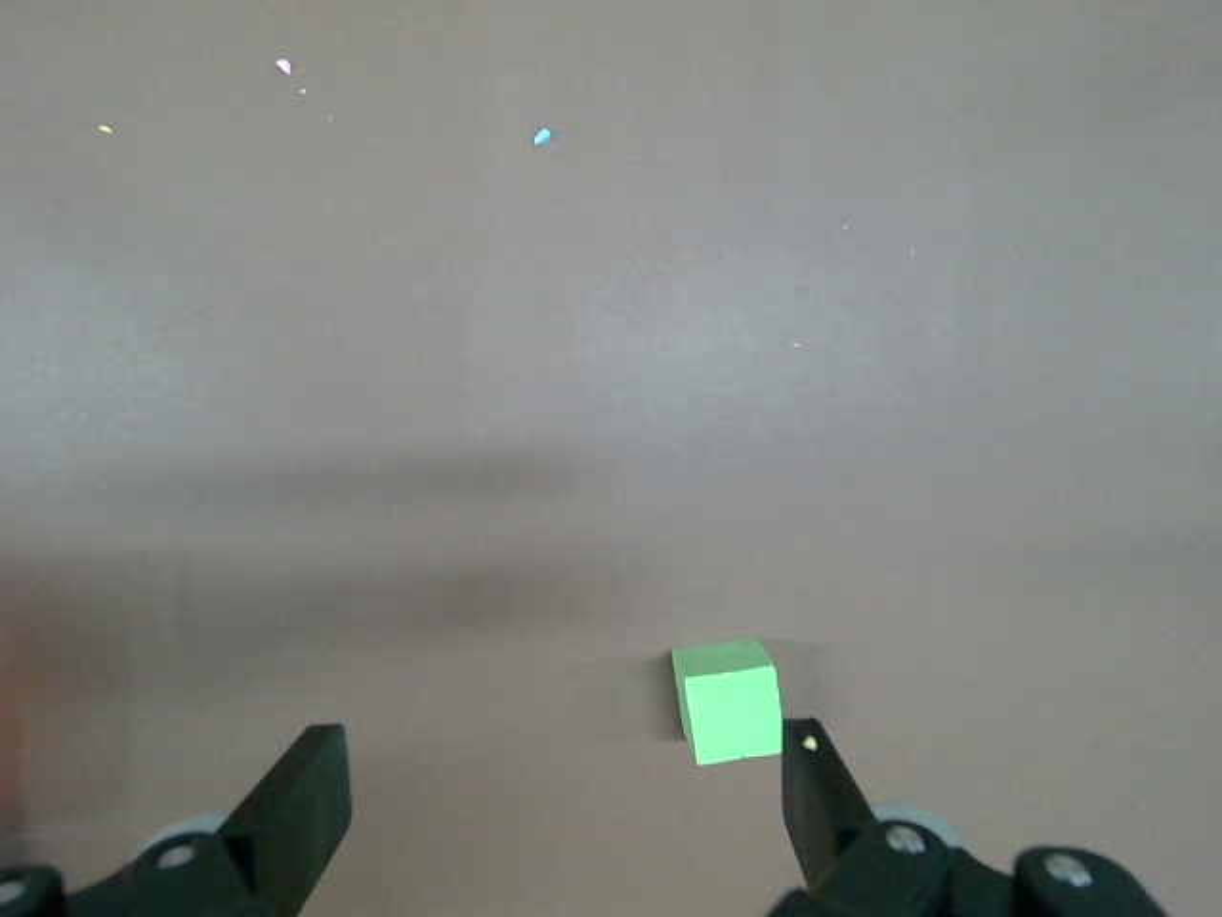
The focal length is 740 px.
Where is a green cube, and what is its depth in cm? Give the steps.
Position in the image: (722, 679)
Endpoints: (721, 642), (737, 760)
Size in the image = √((737 - 721)² + (760 - 642)²) = 119 px
Real size ≈ 7.7 cm
Depth = focal length · real size / size in the image = 740 · 7.7 / 119 = 47.9 cm
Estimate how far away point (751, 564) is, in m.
0.522
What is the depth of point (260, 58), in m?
0.482
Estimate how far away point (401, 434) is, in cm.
50.8
